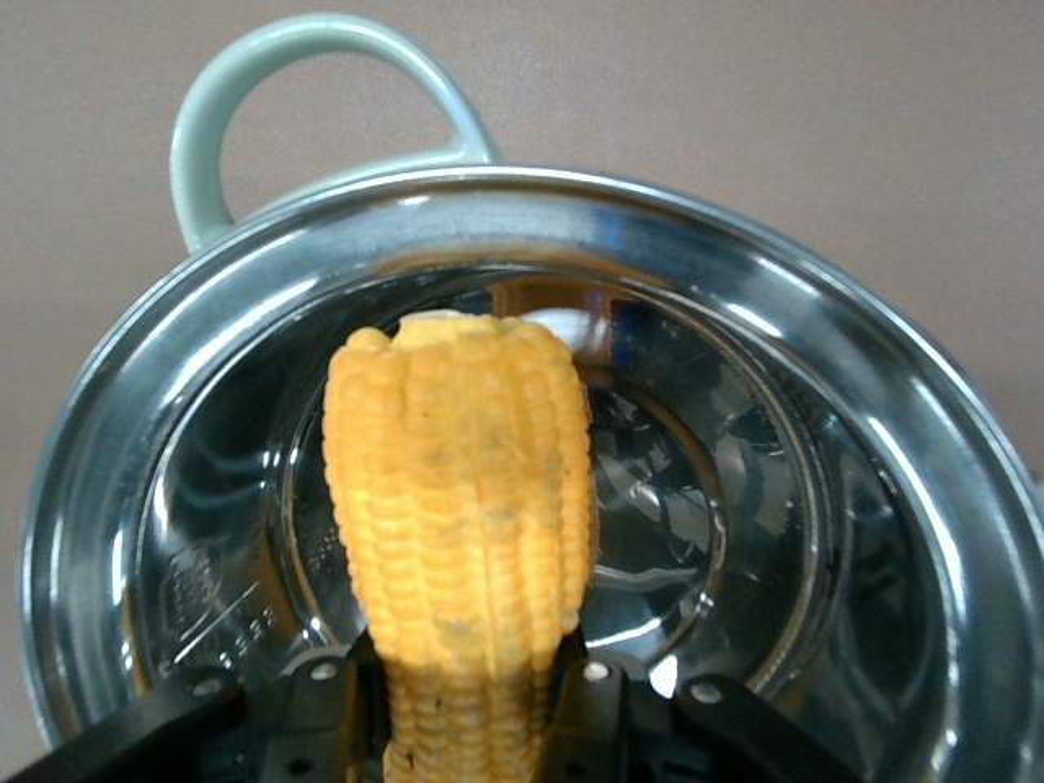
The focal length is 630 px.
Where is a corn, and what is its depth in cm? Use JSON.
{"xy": [454, 420], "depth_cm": 10.4}
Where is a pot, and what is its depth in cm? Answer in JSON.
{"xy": [821, 521], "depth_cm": 18.9}
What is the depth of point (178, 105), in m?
0.254
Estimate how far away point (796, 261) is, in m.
0.116
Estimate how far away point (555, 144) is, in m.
0.240
